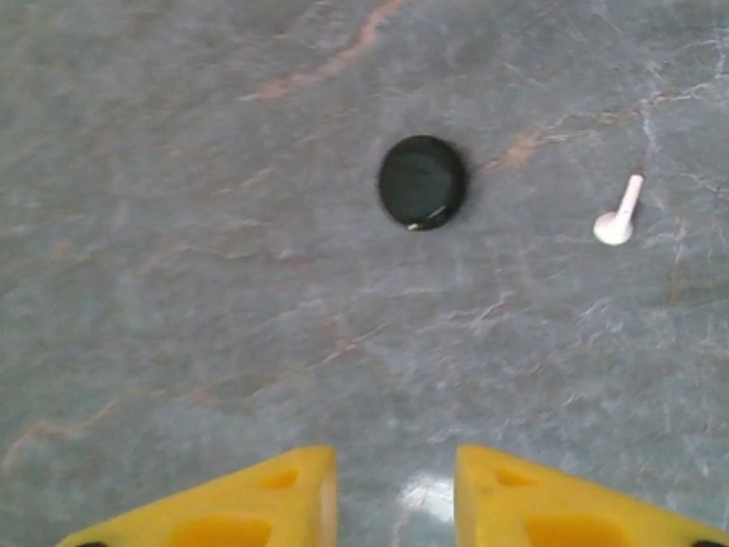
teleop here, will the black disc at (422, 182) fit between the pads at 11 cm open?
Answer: yep
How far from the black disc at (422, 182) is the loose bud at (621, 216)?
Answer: 9.8 cm
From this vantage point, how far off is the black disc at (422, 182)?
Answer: 32.1 cm
